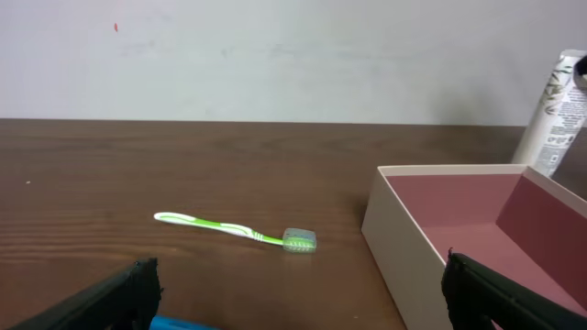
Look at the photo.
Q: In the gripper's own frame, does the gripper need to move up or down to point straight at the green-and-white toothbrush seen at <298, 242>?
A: down
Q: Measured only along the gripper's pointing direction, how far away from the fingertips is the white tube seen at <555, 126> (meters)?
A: 0.280
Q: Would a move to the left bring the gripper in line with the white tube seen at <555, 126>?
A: No.
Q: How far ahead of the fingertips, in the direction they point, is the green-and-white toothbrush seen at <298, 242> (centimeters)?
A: 17.9
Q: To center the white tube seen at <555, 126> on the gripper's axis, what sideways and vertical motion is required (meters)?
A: 0.323 to the right, 0.046 down
